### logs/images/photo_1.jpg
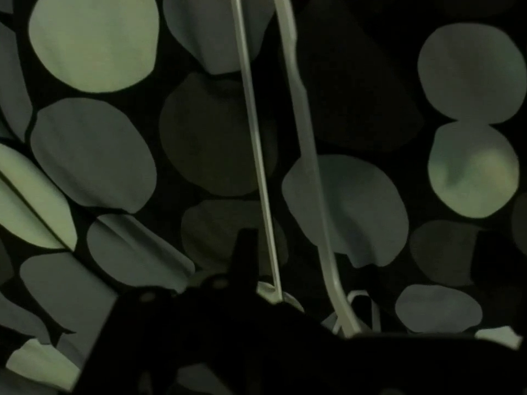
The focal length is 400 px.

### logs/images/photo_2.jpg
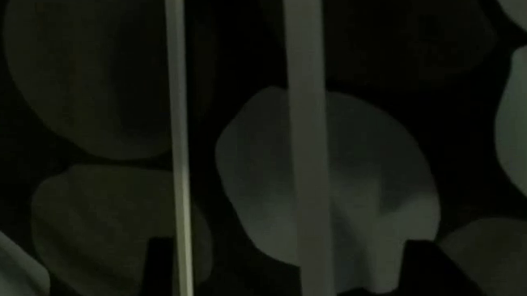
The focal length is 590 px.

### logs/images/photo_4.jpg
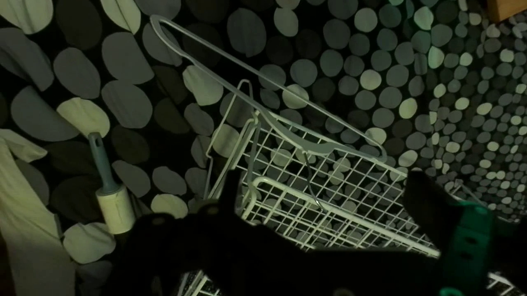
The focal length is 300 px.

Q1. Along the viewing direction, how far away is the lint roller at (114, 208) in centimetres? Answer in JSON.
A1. {"result_cm": 63.9}

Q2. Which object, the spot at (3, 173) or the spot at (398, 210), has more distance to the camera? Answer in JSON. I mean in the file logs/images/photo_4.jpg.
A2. {"result": "spot at (398, 210)"}

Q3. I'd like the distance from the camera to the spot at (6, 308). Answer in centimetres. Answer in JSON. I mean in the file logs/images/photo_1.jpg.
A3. {"result_cm": 39.6}

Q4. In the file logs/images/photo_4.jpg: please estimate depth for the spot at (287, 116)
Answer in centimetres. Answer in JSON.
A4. {"result_cm": 63.1}

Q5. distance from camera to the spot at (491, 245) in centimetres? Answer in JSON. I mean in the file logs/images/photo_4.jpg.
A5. {"result_cm": 8.9}

